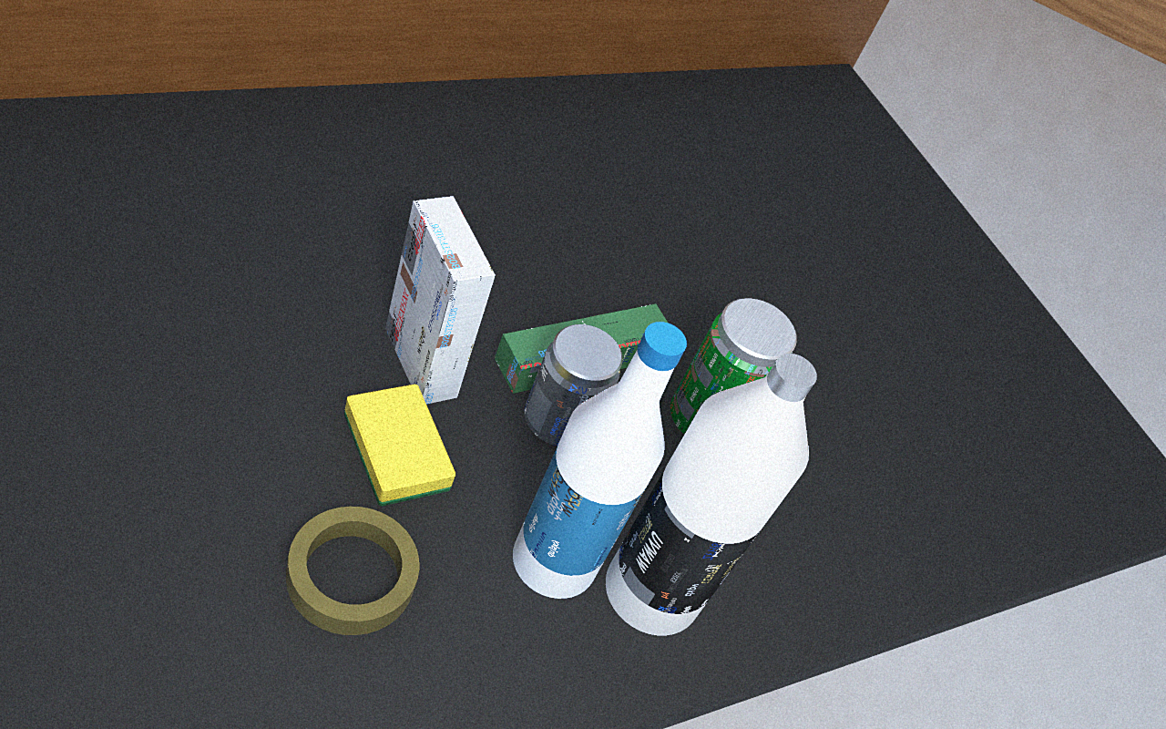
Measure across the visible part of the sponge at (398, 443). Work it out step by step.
Physical size ≈ 7.1 cm
Endpoints: (361, 457), (436, 429)
Size in the image = sqrt((436 - 361)^2 + (457 - 429)^2) = 80 px
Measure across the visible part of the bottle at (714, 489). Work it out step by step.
Physical size ≈ 8.3 cm
Endpoints: (671, 458), (762, 525)
Size in the image = sqrt((762 - 671)^2 + (525 - 458)^2) = 113 px
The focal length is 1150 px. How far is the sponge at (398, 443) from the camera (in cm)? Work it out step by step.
Distance = focal length * physical size / size in the image = 1150 * 7.1 / 80 = 102.1 cm
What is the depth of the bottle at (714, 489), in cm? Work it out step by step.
Distance = focal length * physical size / size in the image = 1150 * 8.3 / 113 = 84.5 cm
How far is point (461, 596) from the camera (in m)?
0.953
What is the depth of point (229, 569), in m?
0.913
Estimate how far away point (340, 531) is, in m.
0.951
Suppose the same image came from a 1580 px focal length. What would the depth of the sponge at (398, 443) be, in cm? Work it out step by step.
Distance = focal length * physical size / size in the image = 1580 * 7.1 / 80 = 140.2 cm
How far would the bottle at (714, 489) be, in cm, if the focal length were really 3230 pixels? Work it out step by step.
Distance = focal length * physical size / size in the image = 3230 * 8.3 / 113 = 237.2 cm
